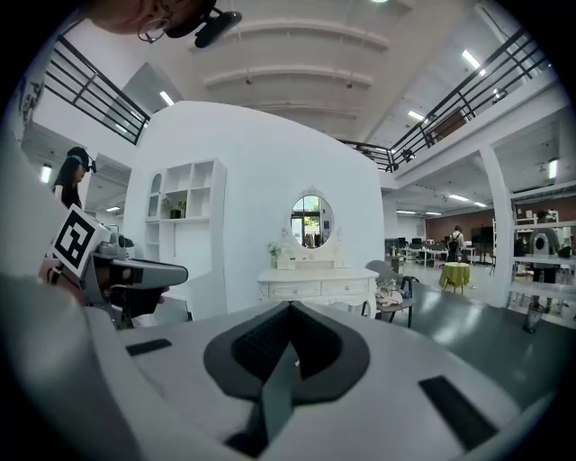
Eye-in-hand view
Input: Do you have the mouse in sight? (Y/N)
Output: N
Input: Work out how far the wall shelf near (202, 230) is from the camera's viewpoint. I need it in metres. No need to be exact. Tell me briefly. If something is missing from the image, reply not visible.
Output: Close to 1.5 meters.
Input: need distance the point at (252, 204) to the point at (262, 262)
I need it in metres. No need to be exact. Tell me briefly.
Output: ~0.6 meters
